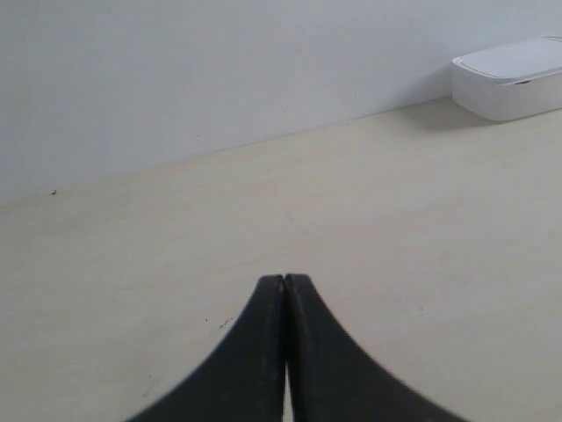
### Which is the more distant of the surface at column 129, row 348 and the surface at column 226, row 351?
surface at column 129, row 348

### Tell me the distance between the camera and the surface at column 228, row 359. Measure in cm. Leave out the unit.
7.6

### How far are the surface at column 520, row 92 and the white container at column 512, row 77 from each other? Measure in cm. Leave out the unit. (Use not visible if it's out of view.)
2.4

